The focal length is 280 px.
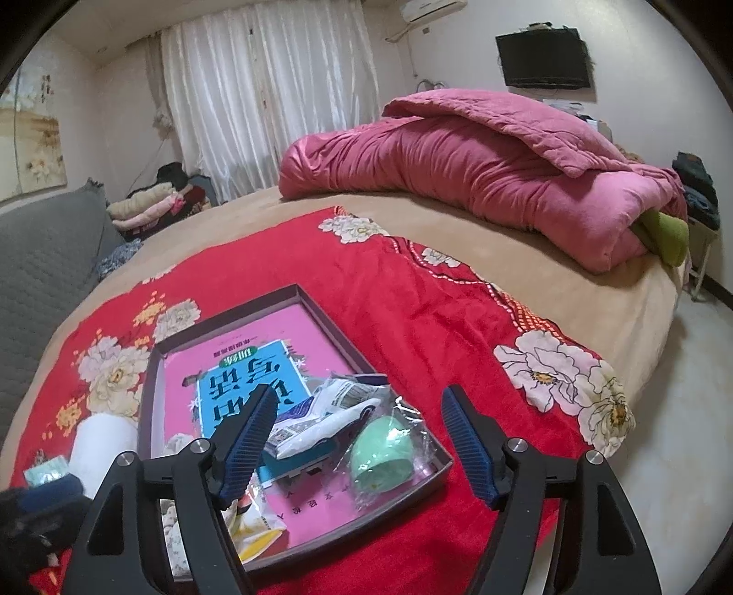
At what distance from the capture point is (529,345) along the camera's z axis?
25.1cm

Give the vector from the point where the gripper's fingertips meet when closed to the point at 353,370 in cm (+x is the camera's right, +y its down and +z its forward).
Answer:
(-0.9, 1.8, 13.6)

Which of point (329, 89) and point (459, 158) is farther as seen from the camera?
point (329, 89)

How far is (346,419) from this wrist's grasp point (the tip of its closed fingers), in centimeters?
6.7

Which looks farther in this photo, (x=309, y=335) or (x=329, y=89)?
(x=329, y=89)

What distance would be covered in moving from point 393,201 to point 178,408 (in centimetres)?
74.4

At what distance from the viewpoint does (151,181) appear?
1914mm

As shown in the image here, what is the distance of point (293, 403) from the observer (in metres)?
0.242

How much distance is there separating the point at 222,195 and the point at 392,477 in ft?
9.538

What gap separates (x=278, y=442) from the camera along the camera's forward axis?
0.517 feet

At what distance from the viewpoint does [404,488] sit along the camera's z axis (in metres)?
0.150

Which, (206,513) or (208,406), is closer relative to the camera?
(206,513)

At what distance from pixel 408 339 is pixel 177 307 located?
43.9 cm

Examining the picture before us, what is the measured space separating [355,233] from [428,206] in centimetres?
25.6

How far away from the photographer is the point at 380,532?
136 millimetres

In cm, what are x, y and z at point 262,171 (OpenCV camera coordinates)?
(-98.8, -141.0, 243.7)

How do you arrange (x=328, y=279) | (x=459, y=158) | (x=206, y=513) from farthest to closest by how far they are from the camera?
(x=459, y=158) > (x=328, y=279) > (x=206, y=513)

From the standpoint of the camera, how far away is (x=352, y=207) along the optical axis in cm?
78.7

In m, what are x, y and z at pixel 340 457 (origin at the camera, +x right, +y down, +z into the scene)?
(-0.016, 0.108, 0.192)

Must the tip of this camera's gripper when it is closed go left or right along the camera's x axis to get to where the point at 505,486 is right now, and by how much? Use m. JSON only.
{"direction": "right", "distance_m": 0.038}

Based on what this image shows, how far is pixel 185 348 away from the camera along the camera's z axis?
1.065ft

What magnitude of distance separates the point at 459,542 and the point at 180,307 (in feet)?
1.800

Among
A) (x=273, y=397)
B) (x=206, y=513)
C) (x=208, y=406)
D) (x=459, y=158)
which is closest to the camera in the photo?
(x=206, y=513)

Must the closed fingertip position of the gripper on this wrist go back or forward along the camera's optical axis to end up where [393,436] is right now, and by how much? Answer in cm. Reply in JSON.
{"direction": "forward", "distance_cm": 3.5}

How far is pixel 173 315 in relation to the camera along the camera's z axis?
443 mm

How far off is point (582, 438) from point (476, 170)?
0.519 metres

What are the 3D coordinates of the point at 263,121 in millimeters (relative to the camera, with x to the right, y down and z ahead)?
(-960, -1879, 2167)
